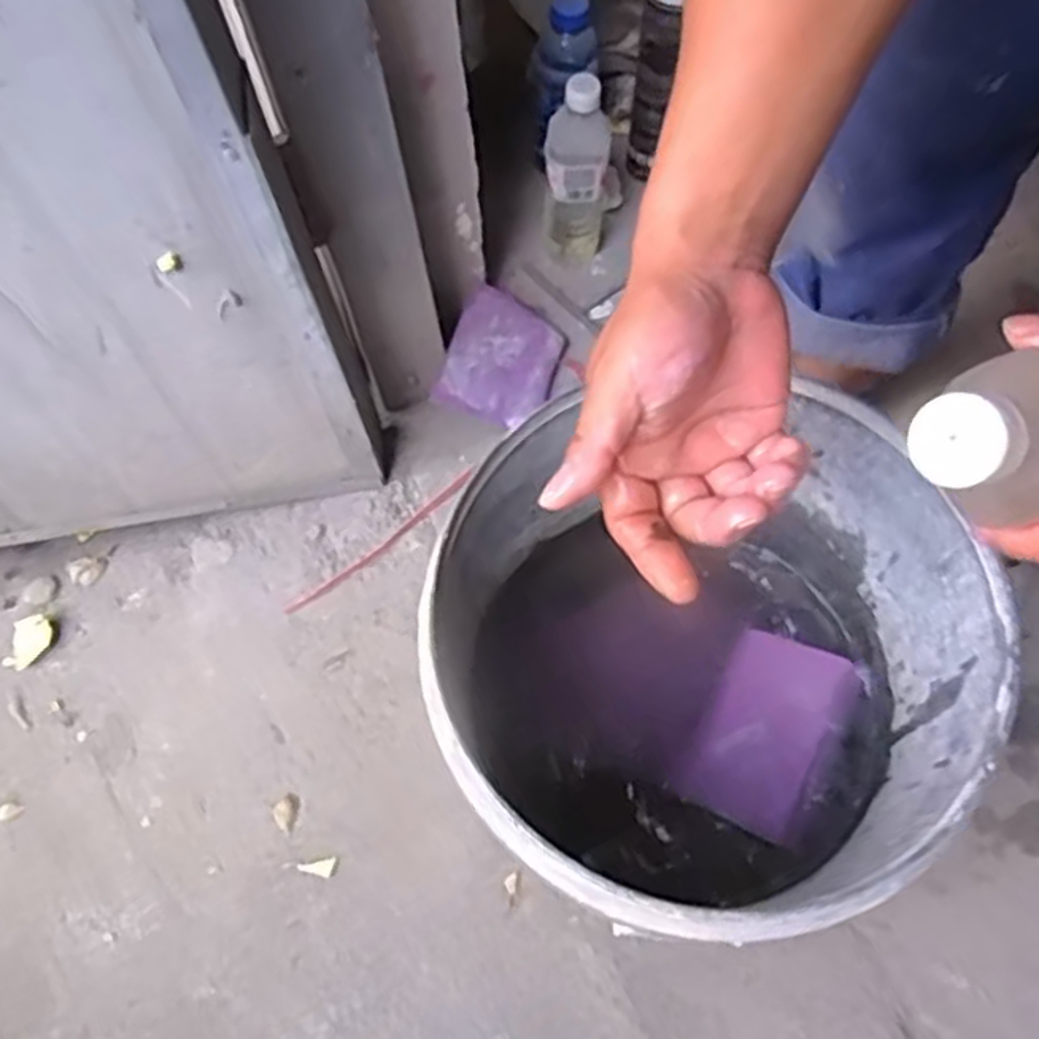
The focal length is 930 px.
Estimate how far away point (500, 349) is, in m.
0.965
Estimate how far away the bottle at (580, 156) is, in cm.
96.9
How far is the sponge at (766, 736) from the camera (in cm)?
64.6
